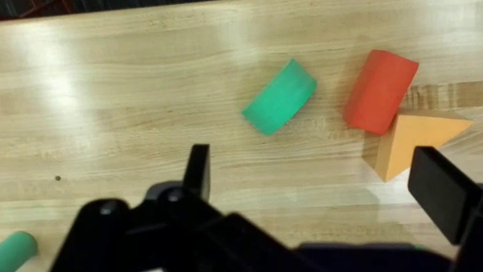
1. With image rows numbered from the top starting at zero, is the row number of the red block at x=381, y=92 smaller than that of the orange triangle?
Yes
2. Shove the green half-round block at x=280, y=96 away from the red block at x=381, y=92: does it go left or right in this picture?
Left
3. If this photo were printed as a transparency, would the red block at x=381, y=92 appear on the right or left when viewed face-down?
Left
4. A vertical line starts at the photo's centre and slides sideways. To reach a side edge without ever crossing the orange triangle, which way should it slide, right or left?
Left
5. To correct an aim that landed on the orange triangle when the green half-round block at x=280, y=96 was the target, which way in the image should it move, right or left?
Left
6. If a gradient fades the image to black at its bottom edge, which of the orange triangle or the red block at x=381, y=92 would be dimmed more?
The orange triangle
